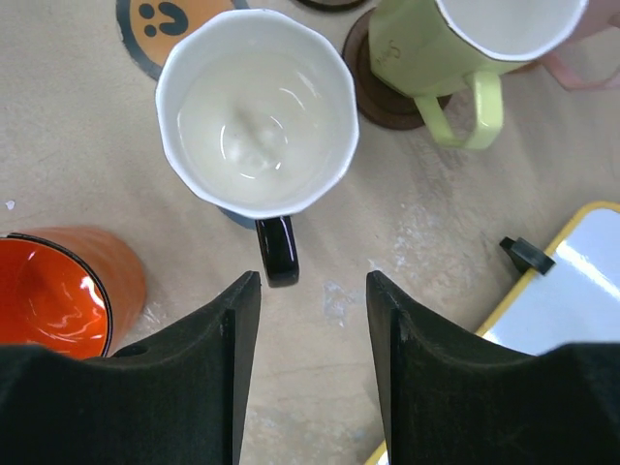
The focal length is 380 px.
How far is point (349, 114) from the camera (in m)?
0.17
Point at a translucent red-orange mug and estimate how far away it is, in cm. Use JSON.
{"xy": [72, 281], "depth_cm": 24.8}
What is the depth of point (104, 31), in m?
0.24
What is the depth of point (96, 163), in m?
0.25
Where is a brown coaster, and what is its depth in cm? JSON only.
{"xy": [386, 107], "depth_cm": 27.5}
